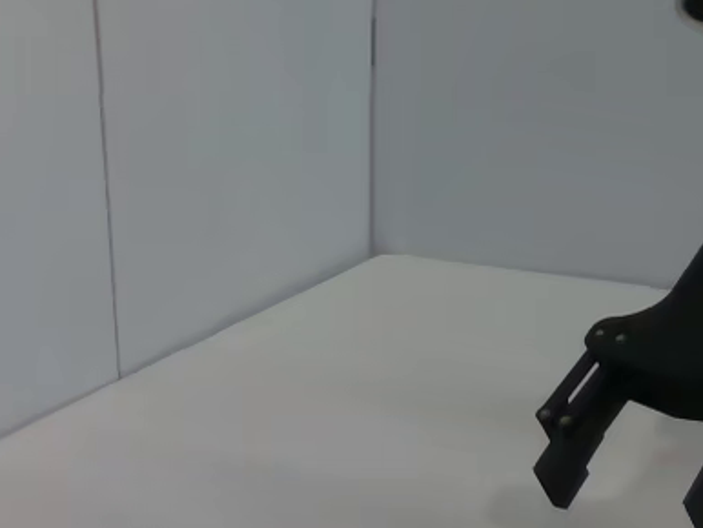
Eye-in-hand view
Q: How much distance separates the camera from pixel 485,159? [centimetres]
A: 99.3 cm
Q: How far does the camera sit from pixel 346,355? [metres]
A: 0.800 m
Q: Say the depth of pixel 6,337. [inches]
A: 25.2 in
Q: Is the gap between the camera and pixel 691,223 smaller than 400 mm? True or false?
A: false
